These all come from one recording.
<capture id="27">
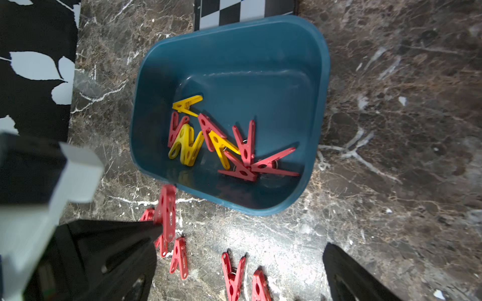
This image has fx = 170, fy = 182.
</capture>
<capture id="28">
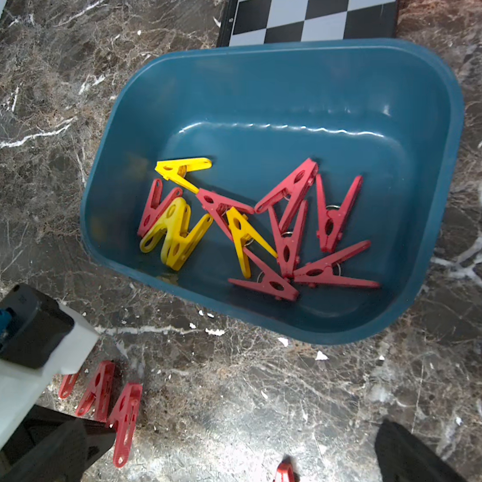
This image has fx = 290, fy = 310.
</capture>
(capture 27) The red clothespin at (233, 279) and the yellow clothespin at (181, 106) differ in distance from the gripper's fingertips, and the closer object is the red clothespin.
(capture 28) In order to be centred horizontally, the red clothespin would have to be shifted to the left.
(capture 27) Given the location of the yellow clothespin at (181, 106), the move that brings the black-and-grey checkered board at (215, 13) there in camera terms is 2 inches left, 4 inches down and 2 inches forward.
